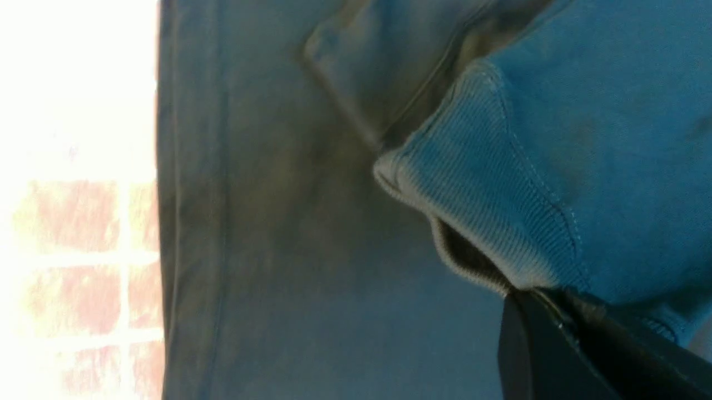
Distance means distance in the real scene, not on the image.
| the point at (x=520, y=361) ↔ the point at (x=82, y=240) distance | 19.3 centimeters |
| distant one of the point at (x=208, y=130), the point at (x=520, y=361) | The point at (x=208, y=130) |
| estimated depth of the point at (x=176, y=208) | 22.7 centimeters |
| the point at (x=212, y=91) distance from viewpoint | 22.2 centimeters |
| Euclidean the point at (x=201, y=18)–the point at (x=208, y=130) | 4.7 centimeters |
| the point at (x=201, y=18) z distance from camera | 21.6 centimeters |
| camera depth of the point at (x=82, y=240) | 21.9 centimeters |
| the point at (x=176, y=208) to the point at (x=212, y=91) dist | 5.5 centimeters |
